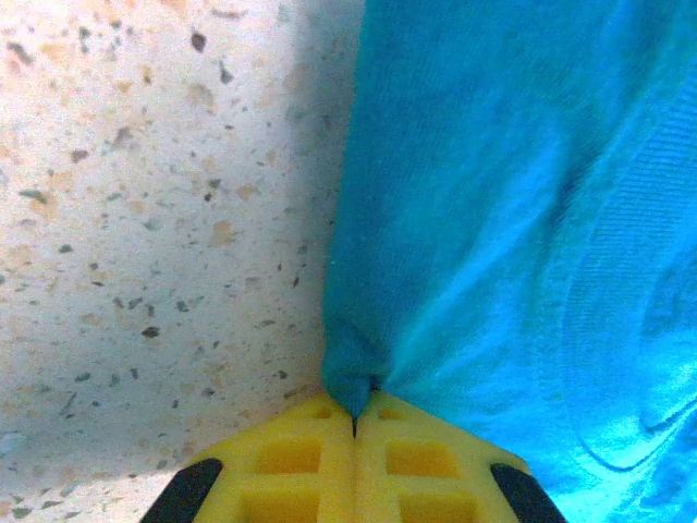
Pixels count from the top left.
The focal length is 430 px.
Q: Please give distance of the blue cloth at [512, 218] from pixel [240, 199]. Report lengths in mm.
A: Approximately 58 mm.
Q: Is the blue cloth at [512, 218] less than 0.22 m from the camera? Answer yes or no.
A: Yes.
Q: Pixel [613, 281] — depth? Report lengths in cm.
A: Approximately 11.5 cm.
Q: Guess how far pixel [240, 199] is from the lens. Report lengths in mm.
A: Approximately 68 mm.
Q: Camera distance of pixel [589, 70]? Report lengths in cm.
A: Approximately 8.5 cm.
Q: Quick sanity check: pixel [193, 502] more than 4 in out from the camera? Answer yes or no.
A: No.
